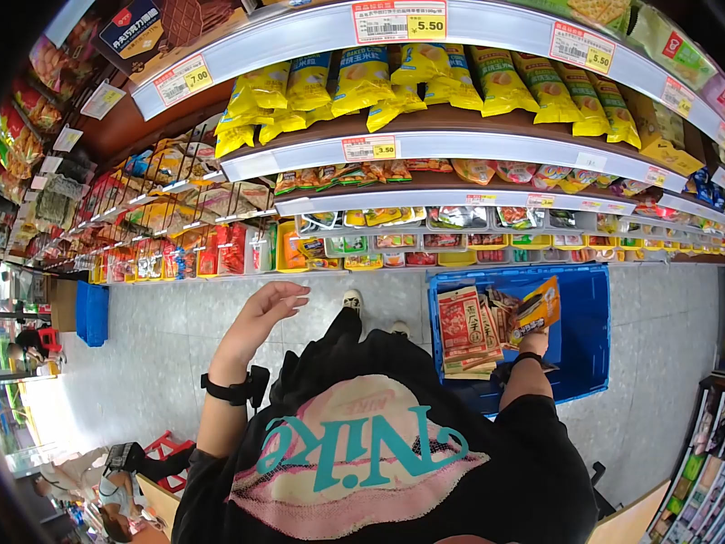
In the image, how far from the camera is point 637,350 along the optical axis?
1.062 meters

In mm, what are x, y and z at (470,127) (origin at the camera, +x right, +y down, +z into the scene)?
(142, -198, 318)

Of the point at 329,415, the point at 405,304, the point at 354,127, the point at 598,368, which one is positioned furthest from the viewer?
the point at 405,304

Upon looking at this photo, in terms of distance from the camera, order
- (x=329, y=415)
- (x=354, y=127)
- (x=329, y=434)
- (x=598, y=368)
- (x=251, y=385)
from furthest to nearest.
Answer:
(x=598, y=368) > (x=251, y=385) > (x=354, y=127) > (x=329, y=415) > (x=329, y=434)

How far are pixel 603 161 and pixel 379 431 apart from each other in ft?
1.659

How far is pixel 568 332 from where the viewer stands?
0.795m

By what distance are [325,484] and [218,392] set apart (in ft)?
0.750

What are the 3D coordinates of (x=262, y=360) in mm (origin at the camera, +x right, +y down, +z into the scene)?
(-579, 494, 1460)

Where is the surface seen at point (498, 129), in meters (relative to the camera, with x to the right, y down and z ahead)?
(0.181, -0.199, 0.312)

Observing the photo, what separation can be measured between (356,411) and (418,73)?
1.330 ft

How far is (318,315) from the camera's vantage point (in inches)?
58.05

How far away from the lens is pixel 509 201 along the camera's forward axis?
50.7 centimetres

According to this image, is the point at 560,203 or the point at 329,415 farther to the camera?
the point at 560,203

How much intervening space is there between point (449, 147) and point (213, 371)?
45.9cm

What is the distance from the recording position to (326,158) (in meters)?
0.364

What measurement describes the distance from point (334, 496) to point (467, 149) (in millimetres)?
437

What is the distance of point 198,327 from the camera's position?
5.250ft

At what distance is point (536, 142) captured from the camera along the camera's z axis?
0.308 meters

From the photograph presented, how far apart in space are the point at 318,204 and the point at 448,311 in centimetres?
49.3

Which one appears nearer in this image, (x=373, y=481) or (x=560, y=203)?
(x=373, y=481)

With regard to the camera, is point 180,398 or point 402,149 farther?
point 180,398

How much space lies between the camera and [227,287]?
157.2 centimetres

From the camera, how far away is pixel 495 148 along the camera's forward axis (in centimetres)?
33.1
